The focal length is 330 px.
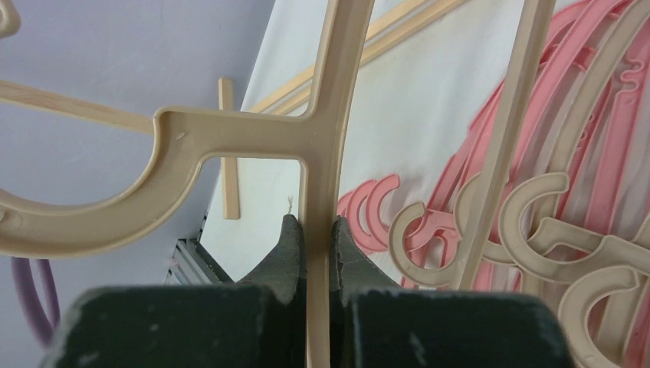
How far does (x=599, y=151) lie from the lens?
24.7 cm

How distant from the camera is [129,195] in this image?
0.345 feet

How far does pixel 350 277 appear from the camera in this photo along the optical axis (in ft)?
0.264

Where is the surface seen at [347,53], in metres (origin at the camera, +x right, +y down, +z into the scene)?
(0.008, -0.044, 0.110)

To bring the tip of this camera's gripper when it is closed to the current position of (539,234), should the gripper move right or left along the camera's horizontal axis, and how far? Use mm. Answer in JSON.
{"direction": "right", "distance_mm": 165}

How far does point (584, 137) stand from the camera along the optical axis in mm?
250

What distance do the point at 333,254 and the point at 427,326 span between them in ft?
0.219

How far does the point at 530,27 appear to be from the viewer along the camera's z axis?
0.891ft

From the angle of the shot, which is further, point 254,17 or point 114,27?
point 254,17

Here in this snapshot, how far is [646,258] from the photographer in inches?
8.27

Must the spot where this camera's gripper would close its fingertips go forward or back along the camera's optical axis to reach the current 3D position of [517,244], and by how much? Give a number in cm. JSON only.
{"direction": "forward", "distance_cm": 10.4}

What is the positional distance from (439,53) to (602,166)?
18.6 centimetres

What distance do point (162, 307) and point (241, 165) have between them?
564 mm

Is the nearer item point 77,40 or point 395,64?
point 395,64

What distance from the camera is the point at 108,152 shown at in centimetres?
55.8

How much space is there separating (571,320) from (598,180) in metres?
0.105

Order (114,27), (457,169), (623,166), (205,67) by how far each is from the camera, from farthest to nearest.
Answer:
(205,67) → (114,27) → (457,169) → (623,166)

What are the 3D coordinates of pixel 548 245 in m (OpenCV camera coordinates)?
(0.168, 0.045, 0.245)

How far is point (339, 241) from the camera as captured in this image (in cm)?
11.0

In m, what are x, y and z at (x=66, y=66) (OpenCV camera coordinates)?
(-0.377, -0.174, 0.481)

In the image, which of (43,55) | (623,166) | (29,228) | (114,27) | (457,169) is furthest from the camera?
(114,27)

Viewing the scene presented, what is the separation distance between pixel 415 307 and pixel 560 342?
14mm

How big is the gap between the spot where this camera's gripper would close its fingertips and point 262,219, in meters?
0.384

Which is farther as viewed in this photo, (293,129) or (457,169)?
(457,169)

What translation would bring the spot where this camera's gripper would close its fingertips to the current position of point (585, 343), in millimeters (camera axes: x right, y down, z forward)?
(172, 87, 65)

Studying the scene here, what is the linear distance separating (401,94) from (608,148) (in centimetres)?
19.7

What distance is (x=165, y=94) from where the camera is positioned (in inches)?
23.00
